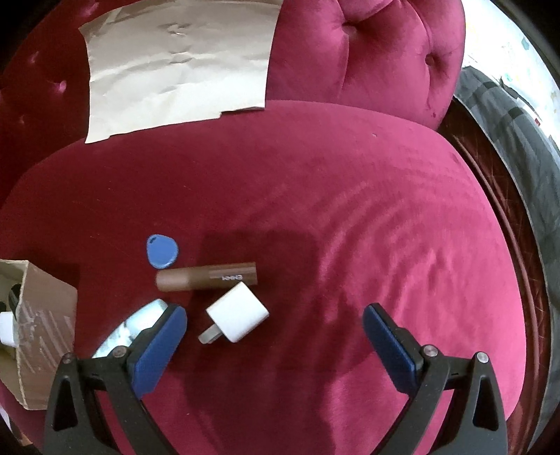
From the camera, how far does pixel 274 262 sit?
0.164 m

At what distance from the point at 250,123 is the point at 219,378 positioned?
27.2 centimetres

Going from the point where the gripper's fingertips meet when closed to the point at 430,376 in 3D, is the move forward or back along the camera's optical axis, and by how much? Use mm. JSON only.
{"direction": "back", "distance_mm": 79}

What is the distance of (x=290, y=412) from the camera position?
0.383ft

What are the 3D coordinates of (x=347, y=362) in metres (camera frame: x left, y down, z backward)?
(-0.052, 0.089, -0.136)

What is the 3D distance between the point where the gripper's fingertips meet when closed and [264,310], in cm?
1.1

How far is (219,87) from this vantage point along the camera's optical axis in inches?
9.92

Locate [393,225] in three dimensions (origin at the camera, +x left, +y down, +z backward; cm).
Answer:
(-11.3, -1.6, -18.7)

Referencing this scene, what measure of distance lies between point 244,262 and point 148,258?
0.263 feet

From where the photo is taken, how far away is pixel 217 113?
0.822ft

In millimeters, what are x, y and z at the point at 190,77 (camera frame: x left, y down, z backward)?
(130, -249, -236)

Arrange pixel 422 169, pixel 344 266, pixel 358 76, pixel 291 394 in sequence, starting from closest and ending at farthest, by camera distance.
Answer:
pixel 291 394, pixel 344 266, pixel 422 169, pixel 358 76

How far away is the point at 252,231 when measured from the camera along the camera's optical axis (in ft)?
0.570

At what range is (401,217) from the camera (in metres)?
0.193

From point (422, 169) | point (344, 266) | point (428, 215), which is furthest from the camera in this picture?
point (422, 169)

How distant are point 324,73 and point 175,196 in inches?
11.73

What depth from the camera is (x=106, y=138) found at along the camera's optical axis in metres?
0.234

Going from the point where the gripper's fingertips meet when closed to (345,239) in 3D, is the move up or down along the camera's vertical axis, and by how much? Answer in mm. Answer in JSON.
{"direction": "up", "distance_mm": 38}

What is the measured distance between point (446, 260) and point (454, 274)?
0.061 ft

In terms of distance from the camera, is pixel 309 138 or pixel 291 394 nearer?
pixel 291 394

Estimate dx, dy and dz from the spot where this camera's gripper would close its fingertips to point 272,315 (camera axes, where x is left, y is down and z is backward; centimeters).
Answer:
(0.4, 1.6, -1.8)

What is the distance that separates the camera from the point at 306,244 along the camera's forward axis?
0.565 ft

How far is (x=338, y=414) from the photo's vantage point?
0.383 ft

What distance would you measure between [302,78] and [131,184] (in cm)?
29.1

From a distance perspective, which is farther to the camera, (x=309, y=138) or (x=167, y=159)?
(x=309, y=138)

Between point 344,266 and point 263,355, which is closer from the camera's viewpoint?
point 263,355

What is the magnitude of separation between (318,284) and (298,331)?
3.9cm
